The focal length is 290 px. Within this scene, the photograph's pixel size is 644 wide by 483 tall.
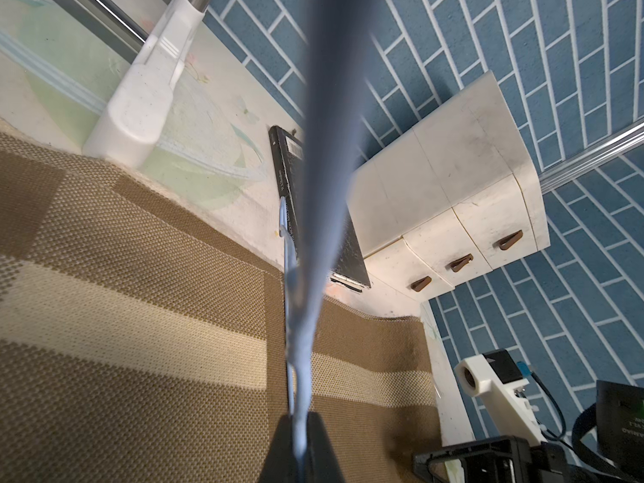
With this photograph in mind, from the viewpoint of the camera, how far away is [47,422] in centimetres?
9.6

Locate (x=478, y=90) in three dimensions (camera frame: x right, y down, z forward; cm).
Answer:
(23.0, -20.9, 45.8)

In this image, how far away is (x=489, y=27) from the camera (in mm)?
509

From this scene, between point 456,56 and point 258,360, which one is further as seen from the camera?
point 456,56

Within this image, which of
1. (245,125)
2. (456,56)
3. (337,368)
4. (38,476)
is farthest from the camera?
(456,56)

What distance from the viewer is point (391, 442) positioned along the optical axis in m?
0.269

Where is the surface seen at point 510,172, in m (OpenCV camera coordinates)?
(0.240, -0.081, 0.394)

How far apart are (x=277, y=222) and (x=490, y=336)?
603mm

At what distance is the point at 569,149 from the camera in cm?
71.1

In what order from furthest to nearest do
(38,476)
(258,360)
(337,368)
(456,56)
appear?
(456,56) > (337,368) > (258,360) > (38,476)

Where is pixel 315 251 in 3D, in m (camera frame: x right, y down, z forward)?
(-0.002, 0.003, 0.079)

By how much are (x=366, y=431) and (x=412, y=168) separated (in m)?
0.365

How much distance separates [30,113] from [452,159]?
462 millimetres

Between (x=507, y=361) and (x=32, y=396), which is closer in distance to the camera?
(x=32, y=396)

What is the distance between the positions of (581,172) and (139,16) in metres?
0.891

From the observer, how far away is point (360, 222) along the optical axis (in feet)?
1.659

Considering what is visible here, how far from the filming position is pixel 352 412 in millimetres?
244

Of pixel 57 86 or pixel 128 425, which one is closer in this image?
pixel 128 425

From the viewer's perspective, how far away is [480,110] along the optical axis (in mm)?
444

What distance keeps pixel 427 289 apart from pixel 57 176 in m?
0.604

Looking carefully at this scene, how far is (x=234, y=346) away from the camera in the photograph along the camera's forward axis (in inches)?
6.85

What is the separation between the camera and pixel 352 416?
243mm

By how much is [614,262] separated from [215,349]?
773 millimetres
